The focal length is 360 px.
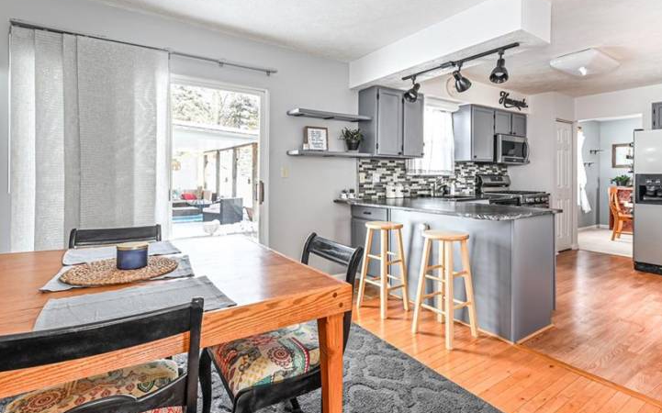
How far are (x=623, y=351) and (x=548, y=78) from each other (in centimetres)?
371

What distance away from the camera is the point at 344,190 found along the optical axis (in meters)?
4.12

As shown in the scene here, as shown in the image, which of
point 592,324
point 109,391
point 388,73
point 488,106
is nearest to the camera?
point 109,391

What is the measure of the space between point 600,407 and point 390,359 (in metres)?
1.10

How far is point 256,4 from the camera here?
8.96 ft

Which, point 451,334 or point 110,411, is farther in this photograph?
point 451,334

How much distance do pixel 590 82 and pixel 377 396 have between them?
536 centimetres

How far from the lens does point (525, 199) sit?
5.05 metres

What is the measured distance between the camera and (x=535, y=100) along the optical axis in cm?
574

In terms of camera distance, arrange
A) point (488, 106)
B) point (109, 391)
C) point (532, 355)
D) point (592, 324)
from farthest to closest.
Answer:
1. point (488, 106)
2. point (592, 324)
3. point (532, 355)
4. point (109, 391)

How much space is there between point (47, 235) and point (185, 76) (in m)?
1.65

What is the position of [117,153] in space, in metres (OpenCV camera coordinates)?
(-1.67, -0.41, 2.79)

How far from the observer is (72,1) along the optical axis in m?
2.64

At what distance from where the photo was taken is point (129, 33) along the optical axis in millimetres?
2855

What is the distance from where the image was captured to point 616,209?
6.80 metres

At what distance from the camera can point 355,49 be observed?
367 centimetres

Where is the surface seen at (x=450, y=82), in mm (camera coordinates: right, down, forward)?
(1532, -1601, 4569)

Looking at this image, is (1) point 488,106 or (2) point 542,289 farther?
(1) point 488,106

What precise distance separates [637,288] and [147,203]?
495 centimetres

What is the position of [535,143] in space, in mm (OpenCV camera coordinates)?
(3325, -1026, 5803)

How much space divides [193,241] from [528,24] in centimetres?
266

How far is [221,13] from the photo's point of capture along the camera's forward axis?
289 centimetres

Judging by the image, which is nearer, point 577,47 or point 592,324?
point 592,324
